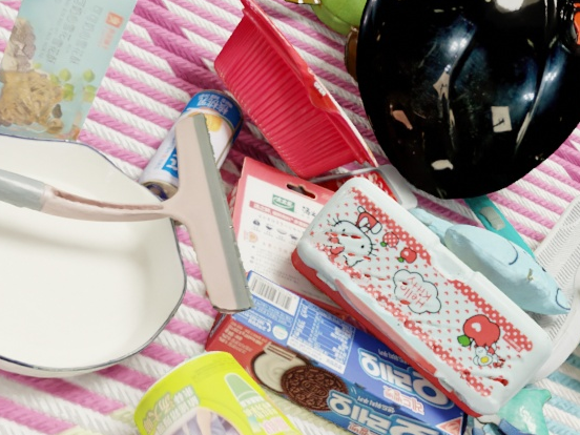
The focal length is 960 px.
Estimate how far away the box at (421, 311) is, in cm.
74.0
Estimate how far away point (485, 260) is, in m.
0.842
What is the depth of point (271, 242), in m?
0.792
